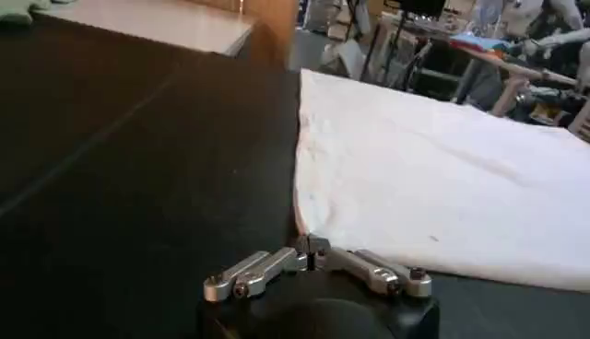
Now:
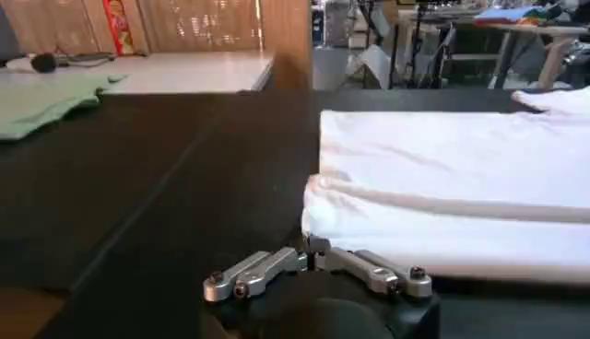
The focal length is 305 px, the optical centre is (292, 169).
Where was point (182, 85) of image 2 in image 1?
[143, 28]
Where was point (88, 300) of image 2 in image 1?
out of view
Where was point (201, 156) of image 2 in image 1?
[151, 114]
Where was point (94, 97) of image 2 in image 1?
[26, 13]
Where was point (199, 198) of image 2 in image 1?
[139, 165]
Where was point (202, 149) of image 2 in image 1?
[153, 107]
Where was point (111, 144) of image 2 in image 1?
[36, 76]
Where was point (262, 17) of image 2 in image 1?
out of view
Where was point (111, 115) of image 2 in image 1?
[44, 41]
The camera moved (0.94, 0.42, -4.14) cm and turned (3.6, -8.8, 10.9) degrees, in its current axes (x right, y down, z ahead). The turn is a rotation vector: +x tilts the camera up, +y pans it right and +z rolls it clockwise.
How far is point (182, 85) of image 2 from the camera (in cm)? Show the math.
Same point in image 1: (143, 28)
Lens distortion: small
Corrected for the turn = (143, 28) rotated by (-3.6, 8.8, -10.9) degrees = (180, 82)
Disparity in y = 82 - 85 = -3 px, too small to triangulate
Depth by eye ≈ 74.3 cm
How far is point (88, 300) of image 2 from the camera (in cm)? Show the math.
Same point in image 1: out of view, so can't triangulate
Depth by eye ≈ 22.1 cm
